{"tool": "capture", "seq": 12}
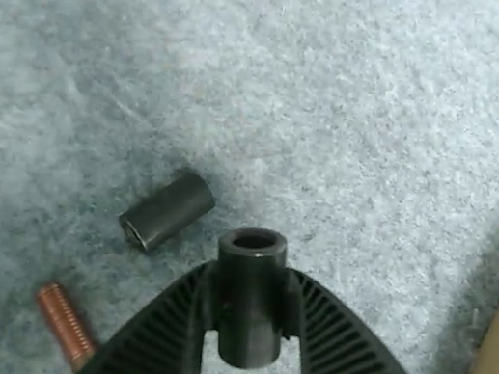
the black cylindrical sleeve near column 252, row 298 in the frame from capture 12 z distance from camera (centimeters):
11.8
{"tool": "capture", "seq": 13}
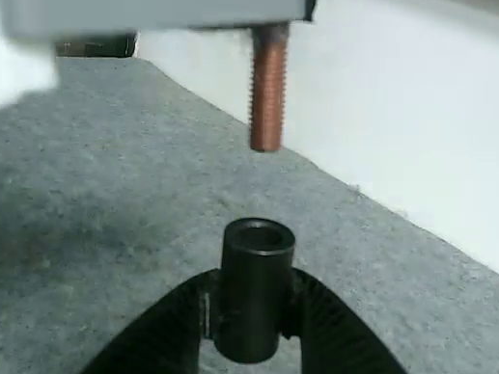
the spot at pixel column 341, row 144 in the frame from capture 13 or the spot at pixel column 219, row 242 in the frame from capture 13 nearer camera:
spot at pixel column 219, row 242 in the frame from capture 13
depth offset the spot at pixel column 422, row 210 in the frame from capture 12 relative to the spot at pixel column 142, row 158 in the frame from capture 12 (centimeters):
3.6
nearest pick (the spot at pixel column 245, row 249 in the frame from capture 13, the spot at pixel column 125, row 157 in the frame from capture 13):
spot at pixel column 245, row 249 in the frame from capture 13
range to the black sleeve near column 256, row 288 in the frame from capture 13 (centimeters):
11.0
